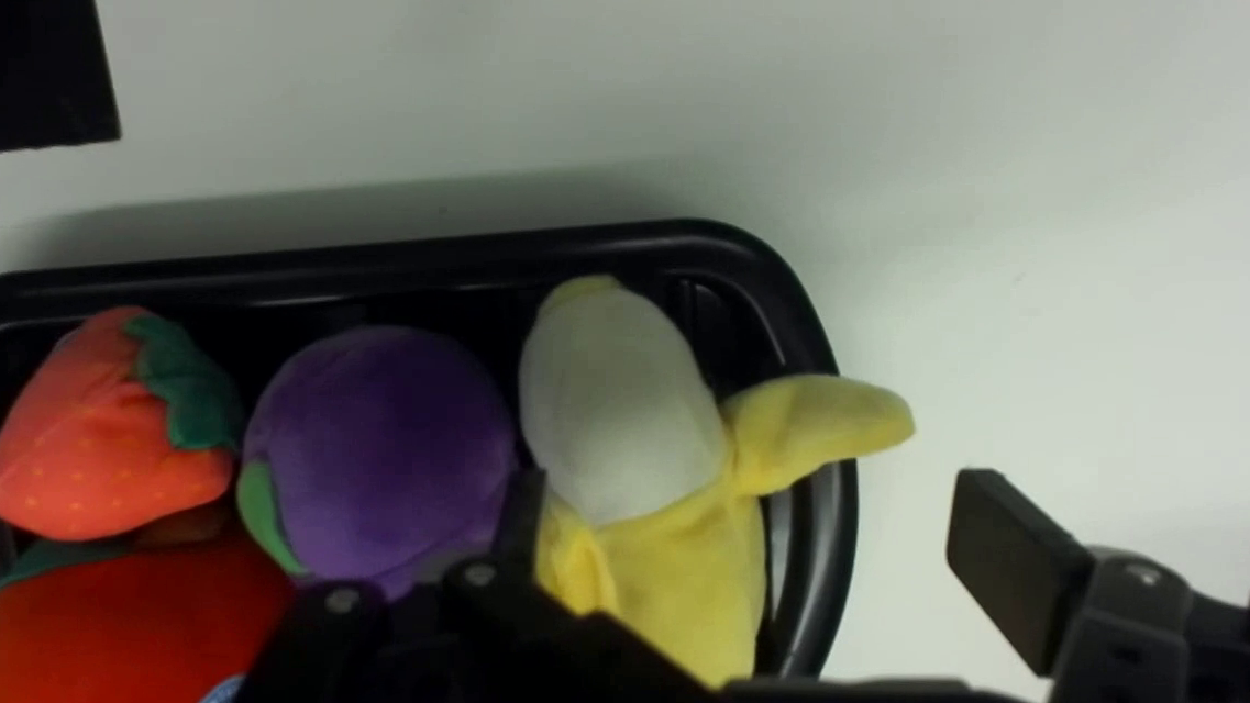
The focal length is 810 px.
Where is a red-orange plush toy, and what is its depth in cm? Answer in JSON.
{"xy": [121, 430], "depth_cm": 18.8}
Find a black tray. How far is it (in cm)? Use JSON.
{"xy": [458, 287], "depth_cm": 21.1}
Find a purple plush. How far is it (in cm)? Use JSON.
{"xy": [380, 435], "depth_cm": 17.9}
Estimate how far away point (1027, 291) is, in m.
0.239
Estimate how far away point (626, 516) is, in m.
0.185
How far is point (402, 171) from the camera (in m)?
0.232
